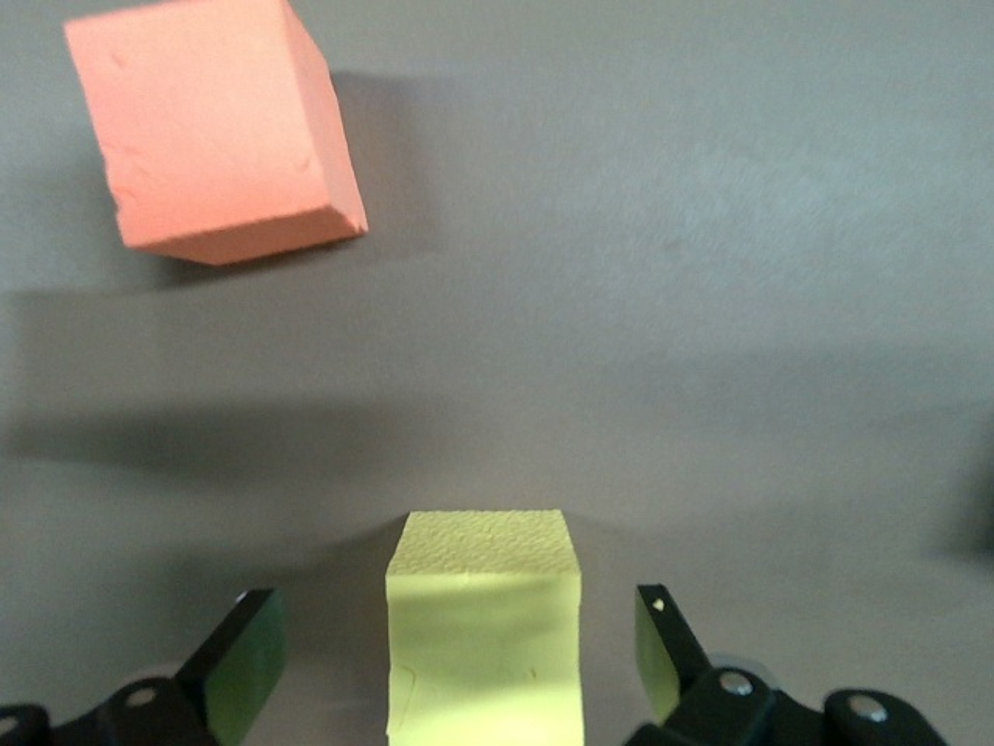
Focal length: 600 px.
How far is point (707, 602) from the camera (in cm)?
23.8
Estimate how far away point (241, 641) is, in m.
0.125
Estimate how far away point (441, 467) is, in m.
0.231
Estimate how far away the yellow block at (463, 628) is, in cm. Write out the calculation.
True span: about 5.6 cm
Opposite edges: (389, 629), (578, 627)
Span in pixels = sqrt((578 - 389)^2 + (629 - 627)^2) = 189 px
Depth = focal length * true span / span in pixels = 600 * 5.6 / 189 = 17.8 cm
